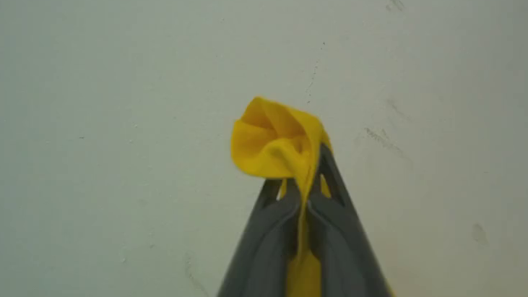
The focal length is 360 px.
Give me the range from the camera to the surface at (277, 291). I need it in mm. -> 66mm
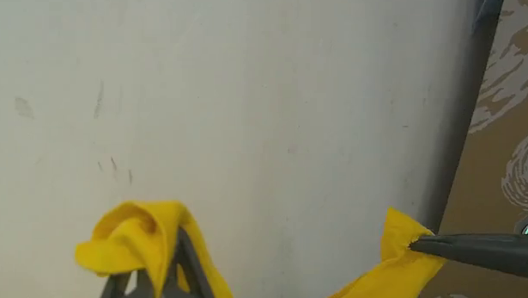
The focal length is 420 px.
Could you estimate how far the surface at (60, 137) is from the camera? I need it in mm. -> 279mm
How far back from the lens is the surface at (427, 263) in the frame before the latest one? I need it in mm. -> 231mm
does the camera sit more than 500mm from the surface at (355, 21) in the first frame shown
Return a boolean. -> false
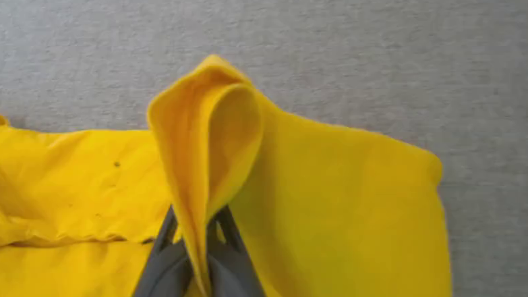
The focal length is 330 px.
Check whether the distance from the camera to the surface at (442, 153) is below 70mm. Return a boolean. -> false
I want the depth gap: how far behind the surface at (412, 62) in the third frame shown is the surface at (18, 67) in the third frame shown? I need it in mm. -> 39mm
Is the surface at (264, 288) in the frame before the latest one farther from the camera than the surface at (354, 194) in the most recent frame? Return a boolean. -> true
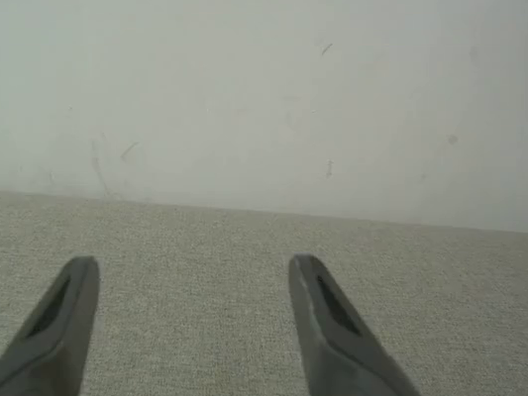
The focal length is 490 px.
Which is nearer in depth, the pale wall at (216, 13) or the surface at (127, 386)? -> the surface at (127, 386)
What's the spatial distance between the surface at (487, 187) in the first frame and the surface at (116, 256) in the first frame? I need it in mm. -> 235mm
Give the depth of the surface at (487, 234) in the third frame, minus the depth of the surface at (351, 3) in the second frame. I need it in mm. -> -390mm
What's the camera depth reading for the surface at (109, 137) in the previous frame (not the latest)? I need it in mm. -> 167mm
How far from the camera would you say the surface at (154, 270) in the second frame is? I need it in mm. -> 81mm
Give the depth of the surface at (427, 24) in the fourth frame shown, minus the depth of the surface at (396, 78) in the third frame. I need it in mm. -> 322mm
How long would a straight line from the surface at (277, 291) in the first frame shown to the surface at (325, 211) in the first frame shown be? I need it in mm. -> 18mm
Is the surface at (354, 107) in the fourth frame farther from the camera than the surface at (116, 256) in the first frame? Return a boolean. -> true
